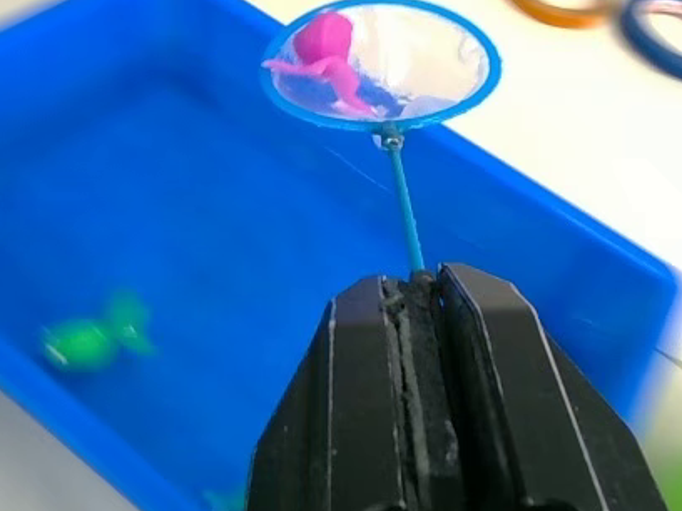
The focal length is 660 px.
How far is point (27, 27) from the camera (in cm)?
26.4
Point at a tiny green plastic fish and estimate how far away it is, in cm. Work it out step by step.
Position in the image: (79, 346)
Edge pixels: (44, 352), (147, 320)
Span in the image = sqrt((147 - 44)^2 + (352 - 320)^2) = 108 px
Real span ≈ 3.7 cm
Distance = focal length * real span / span in the image = 660 * 3.7 / 108 = 22.6 cm
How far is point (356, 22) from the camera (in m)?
0.22
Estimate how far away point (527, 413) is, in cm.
6.1
